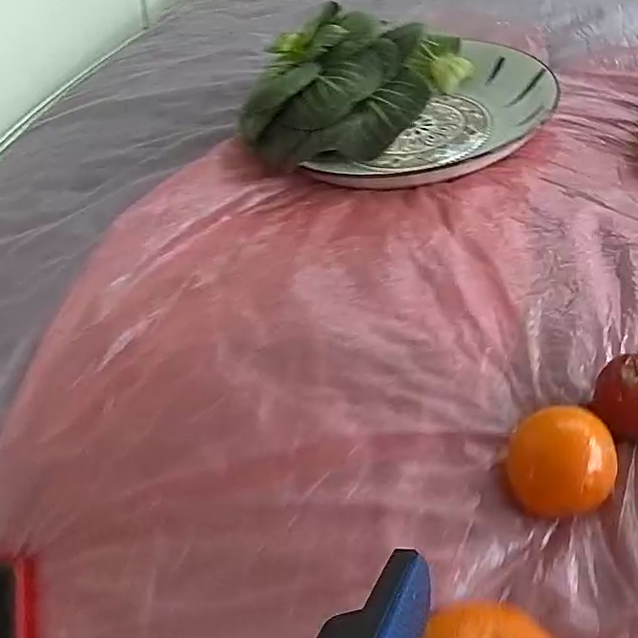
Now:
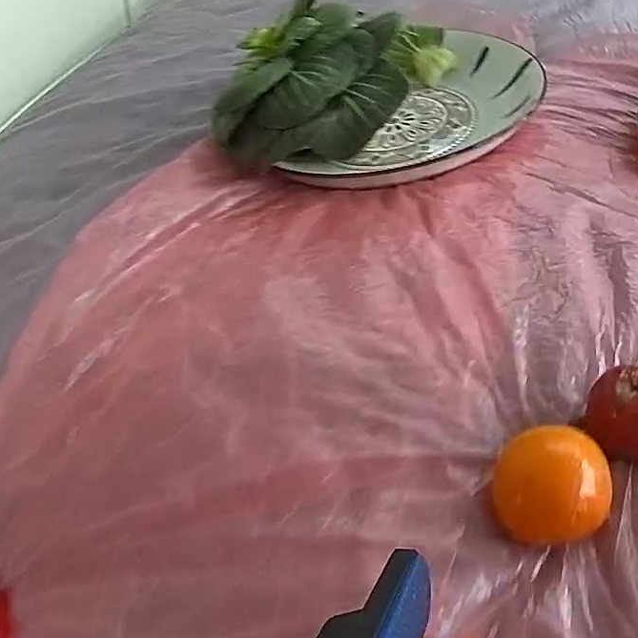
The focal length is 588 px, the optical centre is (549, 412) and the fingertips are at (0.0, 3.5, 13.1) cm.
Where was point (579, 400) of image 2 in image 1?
[587, 385]
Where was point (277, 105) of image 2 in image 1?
[305, 108]
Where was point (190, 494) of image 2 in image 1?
[222, 463]
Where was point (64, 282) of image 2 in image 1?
[100, 267]
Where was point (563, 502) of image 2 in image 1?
[571, 476]
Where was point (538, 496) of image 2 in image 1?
[549, 471]
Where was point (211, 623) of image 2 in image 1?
[239, 583]
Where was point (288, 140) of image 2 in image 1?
[315, 141]
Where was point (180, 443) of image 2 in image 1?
[213, 417]
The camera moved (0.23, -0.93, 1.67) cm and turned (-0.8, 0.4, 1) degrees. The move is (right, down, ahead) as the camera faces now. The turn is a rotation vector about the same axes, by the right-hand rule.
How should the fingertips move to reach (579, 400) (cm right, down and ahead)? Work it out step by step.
Match in image 1: (587, 385)
Lens distortion: small
Corrected for the turn = (587, 385) rotated by (0.8, -0.4, -1) degrees = (582, 376)
Parallax in y = 376 - 400 = -24 px
Pixels from centre = 376 - 412 = -36 px
Depth = (focal length × move down - pixels from centre × move ahead) / parallax = (588 × (-0.93) - (-36) × 1.67) / (-24) = (-546.84 - (-60.12)) / (-24) = -486.72 / (-24) = 20.3 cm
Right of the camera = (x - centre x) × depth / focal length = (579 - 549) × 20.3 / 588 = 1.0 cm
Down from the camera = (y - centre y) × depth / focal length = (400 - 412) × 20.3 / 588 = -0.4 cm
From the fingertips = (right, down, depth) - fingertips = (1.0, -0.4, 20.3) - (0.0, 3.5, 13.1) = (1.0, -3.9, 7.2) cm
Between the fingers? no
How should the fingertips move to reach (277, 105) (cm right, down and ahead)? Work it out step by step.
Match in image 1: (305, 108)
Lens distortion: too large to triangulate
Depth ≈ 24.5 cm
Right of the camera ≈ -13.8 cm
Down from the camera ≈ -15.6 cm
From the fingertips = (right, down, depth) - fingertips = (-13.8, -15.6, 24.5) - (0.0, 3.5, 13.1) = (-13.8, -19.1, 11.4) cm
Between the fingers? no
